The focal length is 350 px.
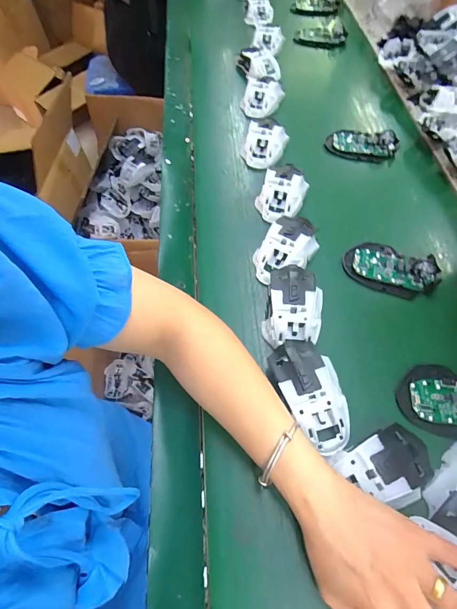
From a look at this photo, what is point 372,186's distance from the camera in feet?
2.35

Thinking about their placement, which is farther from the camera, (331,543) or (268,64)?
(268,64)

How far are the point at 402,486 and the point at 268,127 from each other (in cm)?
53.1

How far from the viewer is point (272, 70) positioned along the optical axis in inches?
27.16

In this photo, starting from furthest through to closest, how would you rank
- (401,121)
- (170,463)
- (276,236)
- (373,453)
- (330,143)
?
(401,121) > (330,143) > (276,236) > (170,463) > (373,453)

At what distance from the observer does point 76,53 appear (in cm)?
171.7

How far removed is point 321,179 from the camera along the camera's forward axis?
2.523 ft

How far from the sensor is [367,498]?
0.29 metres

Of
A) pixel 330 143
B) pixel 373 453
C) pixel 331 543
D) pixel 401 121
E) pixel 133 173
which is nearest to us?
pixel 331 543

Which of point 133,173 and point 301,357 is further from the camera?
point 133,173

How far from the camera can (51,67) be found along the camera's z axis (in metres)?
1.67

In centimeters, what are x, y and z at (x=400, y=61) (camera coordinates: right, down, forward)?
(32.0, -45.2, 64.2)

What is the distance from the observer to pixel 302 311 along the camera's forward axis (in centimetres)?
39.3

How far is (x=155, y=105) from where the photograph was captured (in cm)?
95.9

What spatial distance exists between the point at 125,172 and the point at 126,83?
0.57 meters

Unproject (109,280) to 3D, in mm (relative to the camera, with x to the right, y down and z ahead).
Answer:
(-95, -19, 274)

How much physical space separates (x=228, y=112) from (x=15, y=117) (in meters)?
1.79

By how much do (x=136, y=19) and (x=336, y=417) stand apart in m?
1.31

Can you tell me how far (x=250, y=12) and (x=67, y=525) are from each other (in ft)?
3.45

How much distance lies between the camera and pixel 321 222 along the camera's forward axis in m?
0.83

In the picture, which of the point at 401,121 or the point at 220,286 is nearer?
the point at 220,286

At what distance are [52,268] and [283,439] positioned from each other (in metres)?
0.23

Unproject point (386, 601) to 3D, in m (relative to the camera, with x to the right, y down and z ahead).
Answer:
(0.111, 0.208, 0.241)
